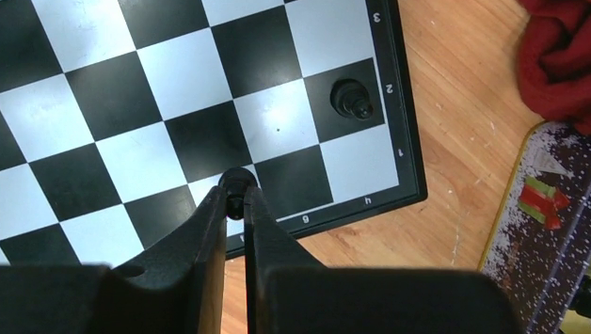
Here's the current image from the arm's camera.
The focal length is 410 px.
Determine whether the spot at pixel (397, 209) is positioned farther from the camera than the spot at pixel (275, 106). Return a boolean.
True
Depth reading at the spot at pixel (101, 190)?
Maybe 17.6 centimeters.
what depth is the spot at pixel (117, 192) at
Around 17.8 centimeters.
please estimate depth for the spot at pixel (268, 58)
That's 16.8 centimeters.
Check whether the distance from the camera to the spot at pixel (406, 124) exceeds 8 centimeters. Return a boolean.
True
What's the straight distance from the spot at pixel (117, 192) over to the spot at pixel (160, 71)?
roughly 5.9 centimeters
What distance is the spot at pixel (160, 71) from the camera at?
The camera is 16.1 centimeters from the spot at pixel (160, 71).
